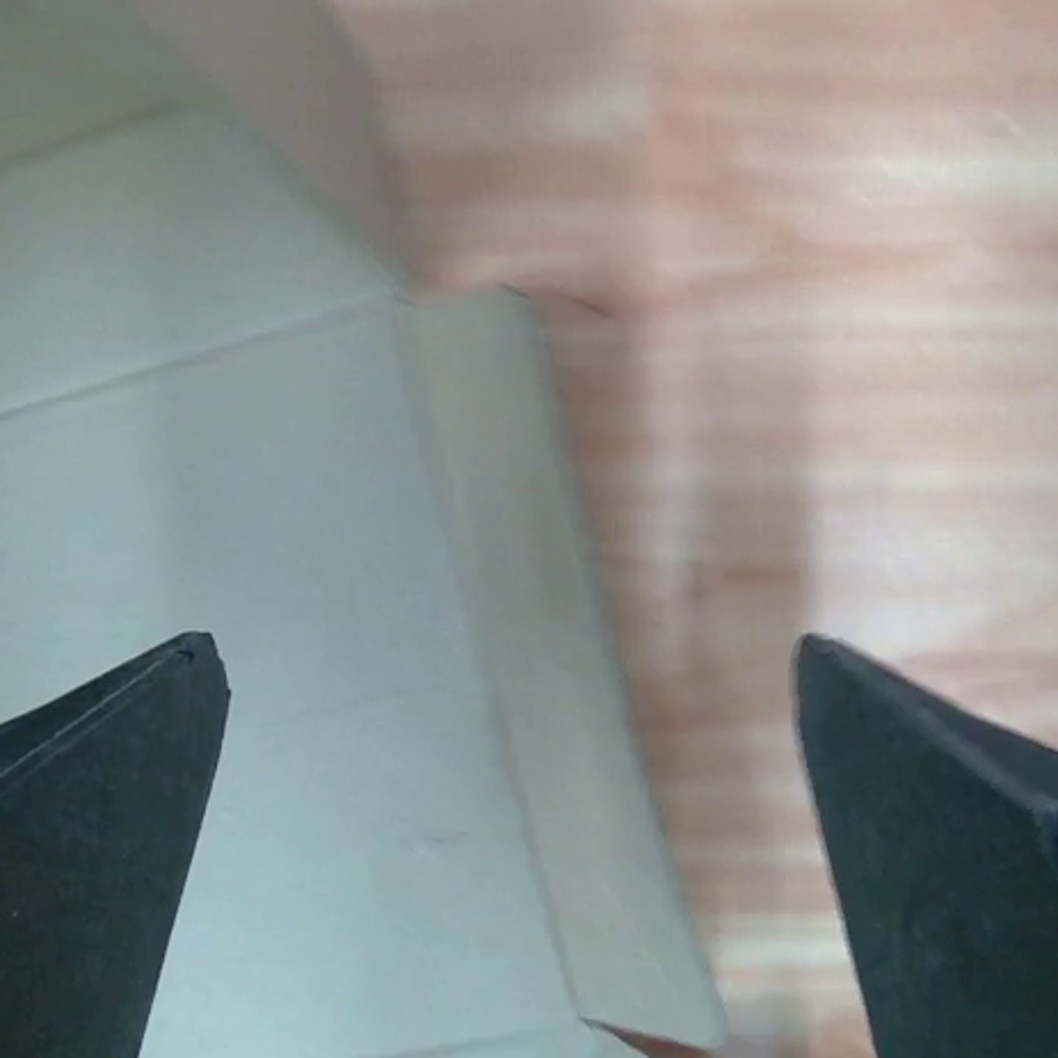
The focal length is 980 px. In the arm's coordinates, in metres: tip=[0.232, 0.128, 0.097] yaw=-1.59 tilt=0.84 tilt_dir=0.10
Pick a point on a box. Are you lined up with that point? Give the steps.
Box: at (21, 401)
Spot straight below the gripper: (539, 600)
Gap right in the picture ≈ -0.131 m
Gap up in the picture ≈ 0.049 m
Picture right, in the arm's axes = (cos(yaw), sin(yaw)) = (cos(-1.59), sin(-1.59)) = (-0.019, -1.000)
Picture up, in the arm's axes = (-sin(yaw), cos(yaw)) = (1.000, -0.019)
Move = gap right * picture right + gap up * picture up = -0.131 * (-0.019, -1.000) + 0.049 * (1.000, -0.019) = (0.051, 0.130) m
New position = tip + move = (0.232, 0.128) + (0.051, 0.130) = (0.283, 0.258) m
Length of the move = sqrt(0.051^2 + 0.130^2) = 0.140 m
Lined up (within 0.02 m)? 0.140 >= 0.02, so no
